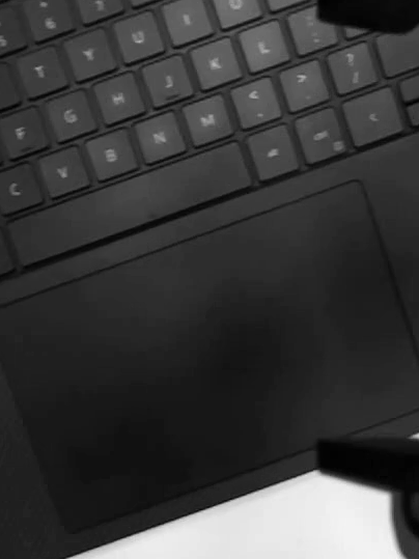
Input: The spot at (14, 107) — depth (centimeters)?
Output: The spot at (14, 107) sits about 28.0 cm away.
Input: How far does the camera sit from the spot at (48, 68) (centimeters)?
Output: Maybe 27.8 cm.
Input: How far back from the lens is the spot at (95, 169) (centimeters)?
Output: Close to 27.6 cm.
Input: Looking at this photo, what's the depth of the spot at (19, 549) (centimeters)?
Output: Somewhere near 27.3 cm.
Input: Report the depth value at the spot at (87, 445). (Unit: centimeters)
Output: About 27.3 cm from the camera.
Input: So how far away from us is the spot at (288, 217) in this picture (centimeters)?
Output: Estimated at 27.4 cm.
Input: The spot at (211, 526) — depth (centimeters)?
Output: Around 28.4 cm.
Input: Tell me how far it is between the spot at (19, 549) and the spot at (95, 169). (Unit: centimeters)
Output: roughly 14.0 cm
